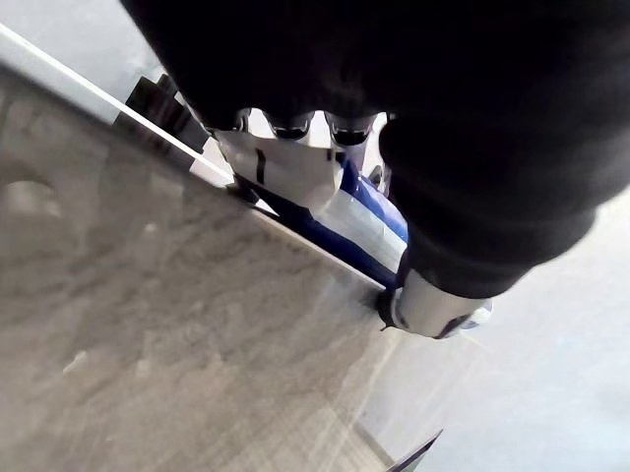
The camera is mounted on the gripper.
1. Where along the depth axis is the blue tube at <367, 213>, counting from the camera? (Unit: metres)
The camera is separated from the blue tube at <367, 213> by 0.112 metres.
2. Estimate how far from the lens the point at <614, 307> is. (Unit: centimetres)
The point at <614, 307> appears at a camera distance of 62.1 centimetres.
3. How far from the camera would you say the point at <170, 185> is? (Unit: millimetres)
Looking through the camera, the point at <170, 185> is about 91 millimetres away.
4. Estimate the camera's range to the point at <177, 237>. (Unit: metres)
The z-distance from the camera to the point at <177, 237> is 0.051 metres.
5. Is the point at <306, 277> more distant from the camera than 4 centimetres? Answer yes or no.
yes
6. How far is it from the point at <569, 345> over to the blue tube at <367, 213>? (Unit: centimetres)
The segment joining the point at <569, 345> and the blue tube at <367, 213> has a length of 79.0 centimetres.
